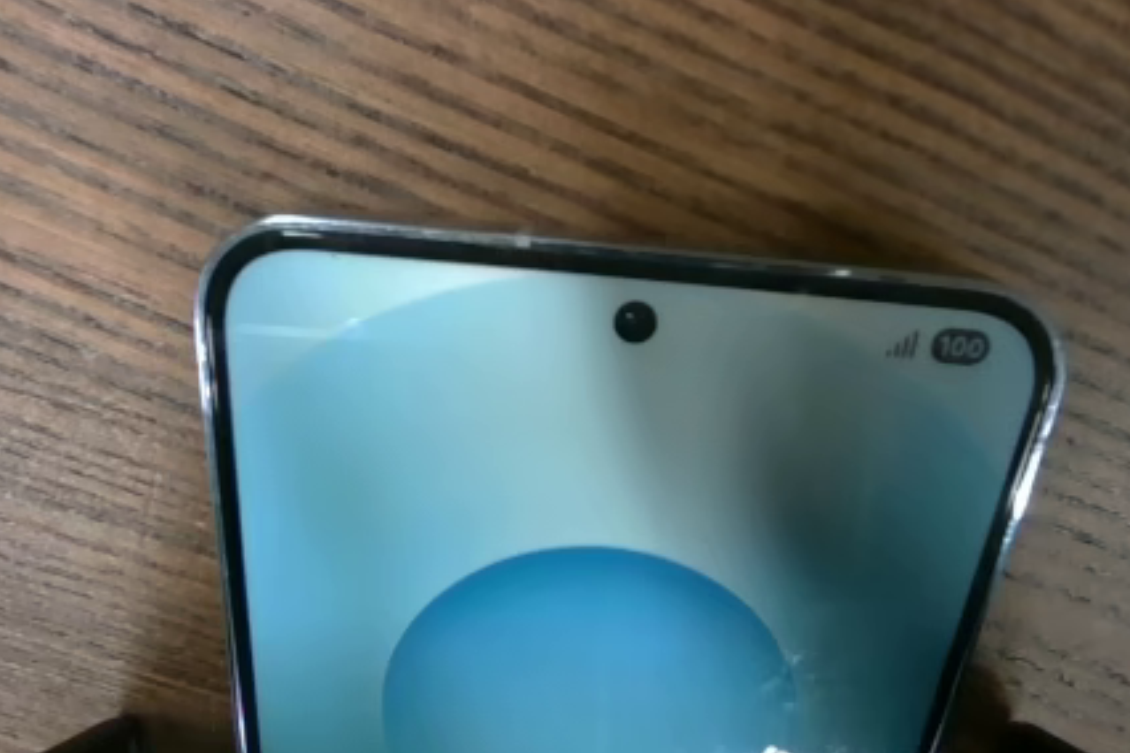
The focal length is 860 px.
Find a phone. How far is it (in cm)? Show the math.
Position in the image: (624, 481)
Opposite edges: (224, 576), (996, 576)
Size in the image = 996 - 224 = 772 px
Real size ~ 7.6 cm
Distance = focal length * real size / size in the image = 860 * 7.6 / 772 = 8.5 cm
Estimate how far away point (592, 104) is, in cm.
7.0
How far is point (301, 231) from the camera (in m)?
0.073
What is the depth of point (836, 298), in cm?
7.4
